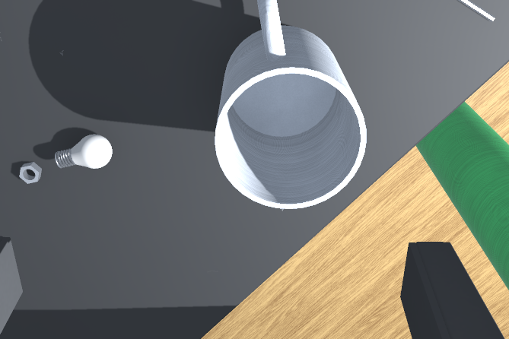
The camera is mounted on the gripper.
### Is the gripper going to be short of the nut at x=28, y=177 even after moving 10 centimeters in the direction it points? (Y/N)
Y

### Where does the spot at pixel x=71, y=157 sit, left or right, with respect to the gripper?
left

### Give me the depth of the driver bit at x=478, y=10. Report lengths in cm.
approximately 38.9 centimeters

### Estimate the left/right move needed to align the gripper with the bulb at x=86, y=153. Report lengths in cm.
left by 10.8 centimeters

